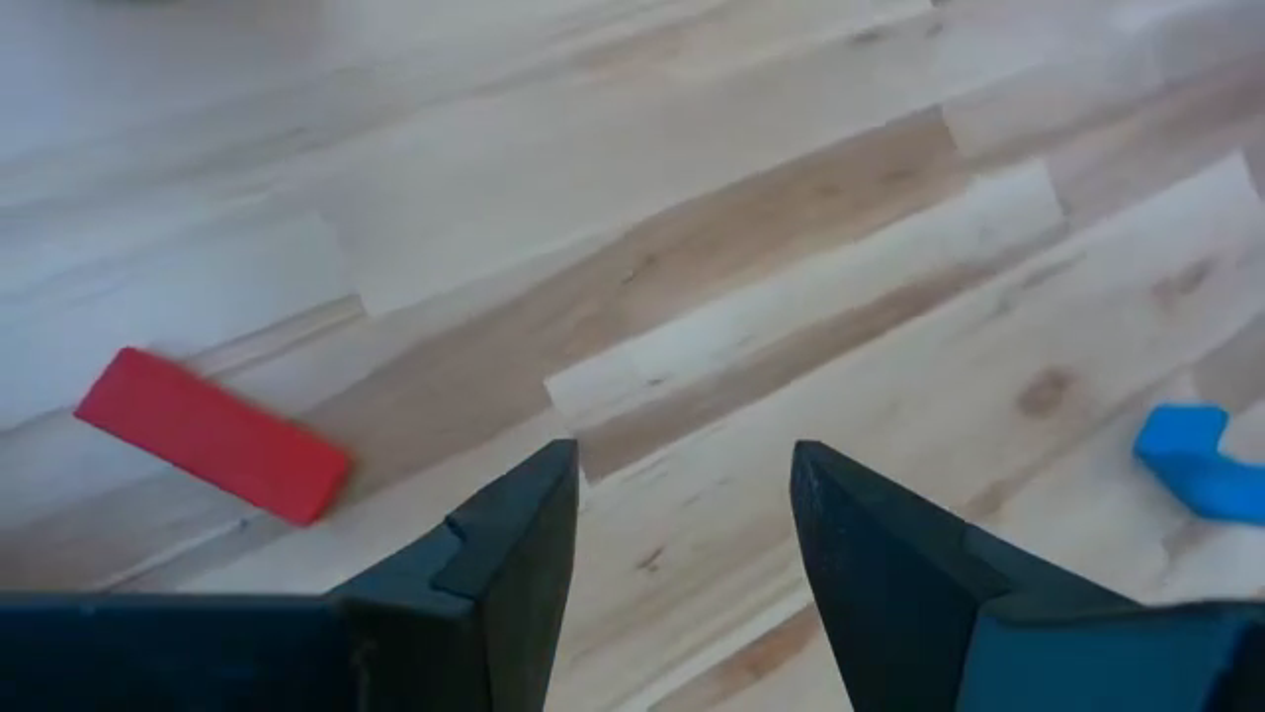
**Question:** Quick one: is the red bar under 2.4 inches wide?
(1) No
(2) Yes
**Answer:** (2) Yes

